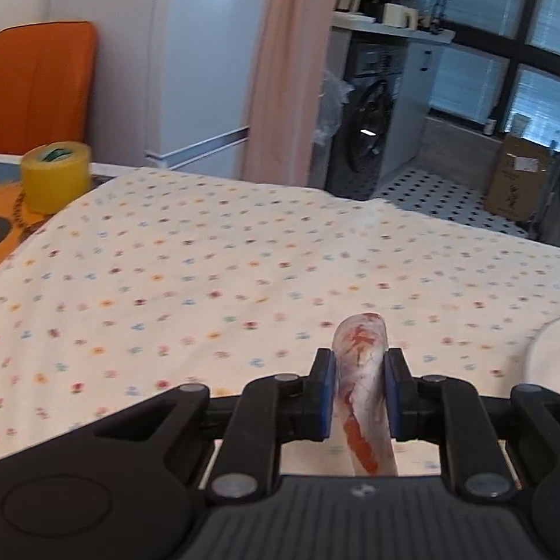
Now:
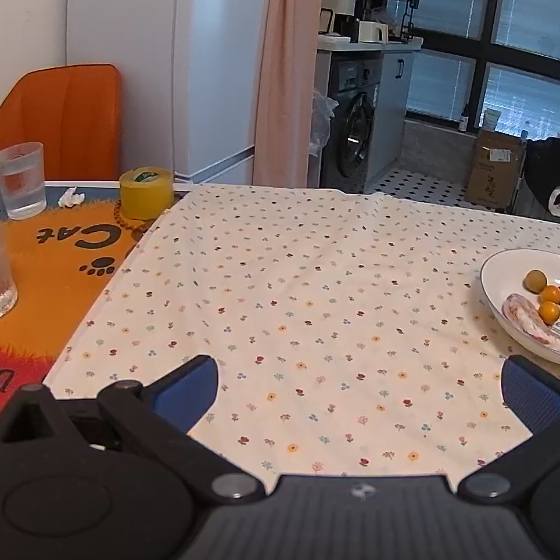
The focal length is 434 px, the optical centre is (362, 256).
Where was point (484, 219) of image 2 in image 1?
[521, 250]
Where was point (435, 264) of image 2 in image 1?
[448, 327]
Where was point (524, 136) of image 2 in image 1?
[554, 146]
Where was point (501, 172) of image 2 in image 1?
[525, 182]
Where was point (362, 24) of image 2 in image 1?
[388, 6]
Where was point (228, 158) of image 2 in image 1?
[217, 138]
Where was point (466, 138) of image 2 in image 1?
[491, 142]
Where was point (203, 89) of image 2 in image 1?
[186, 54]
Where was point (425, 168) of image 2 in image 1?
[444, 170]
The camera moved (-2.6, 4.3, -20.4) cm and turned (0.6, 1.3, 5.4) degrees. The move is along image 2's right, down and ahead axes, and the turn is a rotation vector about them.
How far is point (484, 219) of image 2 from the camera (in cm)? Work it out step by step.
Same point in image 1: (521, 250)
Lens distortion: too large to triangulate
Depth by eye ≈ 68.5 cm
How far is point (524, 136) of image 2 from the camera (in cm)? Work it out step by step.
Same point in image 1: (554, 146)
Lens distortion: too large to triangulate
Depth by eye ≈ 278.2 cm
